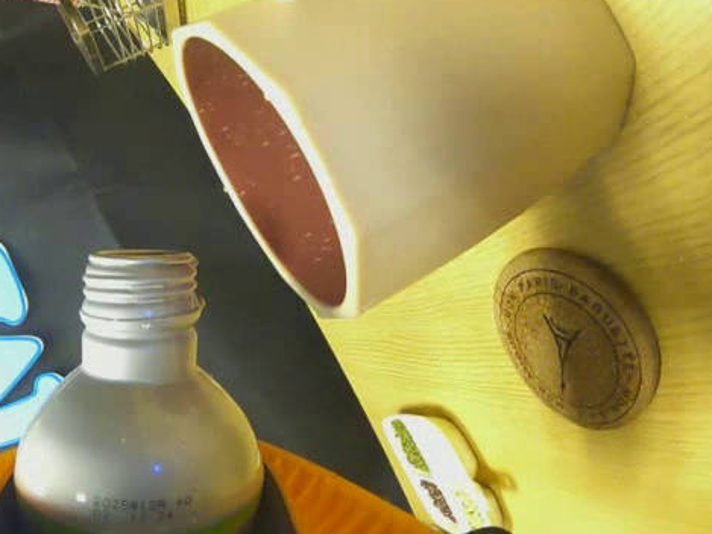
Question: Where in the image do you see the bottle, and how far from the camera (in centimeters)?
Answer: (138,490), 8.6 cm

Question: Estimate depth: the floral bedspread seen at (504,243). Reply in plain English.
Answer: I can't answer that: there isn't a floral bedspread in the photo.

Question: Is the spot at (160,109) further back in the scene than the spot at (59,437)? Write 1 for yes and 0 for no.
Answer: 1

Question: Camera-to-spot at (547,351) range? Reply in plain English.
Answer: That's 18.3 cm.

